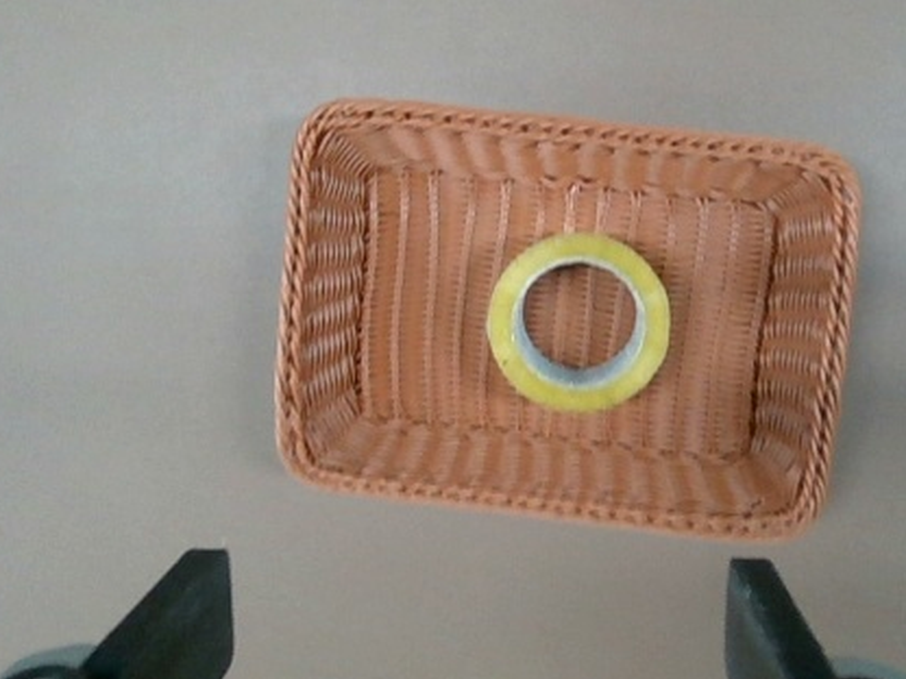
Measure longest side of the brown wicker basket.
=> 0.344 meters
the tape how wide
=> 0.112 meters
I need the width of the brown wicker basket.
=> 0.244 meters
